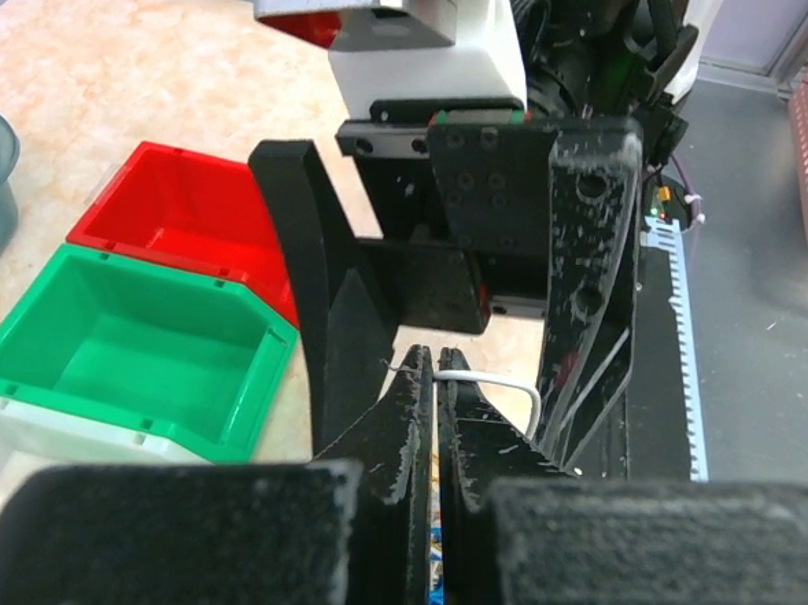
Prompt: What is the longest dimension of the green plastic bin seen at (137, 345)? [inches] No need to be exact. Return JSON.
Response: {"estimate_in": 7}

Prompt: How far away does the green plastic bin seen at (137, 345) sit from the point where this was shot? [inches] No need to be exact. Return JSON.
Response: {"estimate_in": 19}

